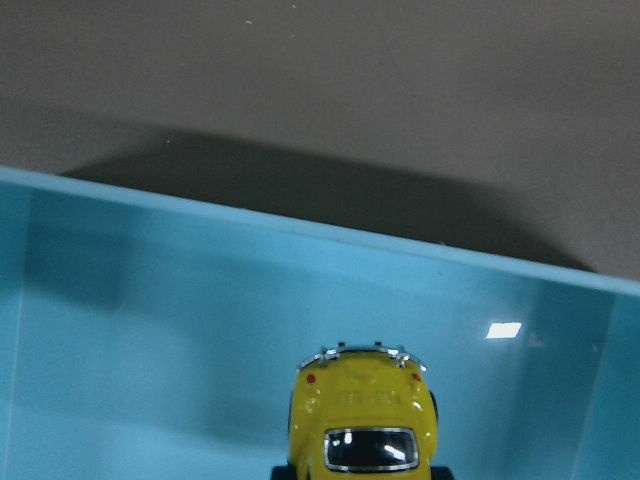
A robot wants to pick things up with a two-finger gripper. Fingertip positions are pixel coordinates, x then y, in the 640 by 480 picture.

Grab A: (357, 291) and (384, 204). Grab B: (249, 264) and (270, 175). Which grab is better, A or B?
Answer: B

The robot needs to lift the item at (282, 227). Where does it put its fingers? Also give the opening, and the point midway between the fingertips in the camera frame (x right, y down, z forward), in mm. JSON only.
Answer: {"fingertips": [[264, 251], [275, 194]], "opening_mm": 31, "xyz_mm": [-27, -8, 248]}

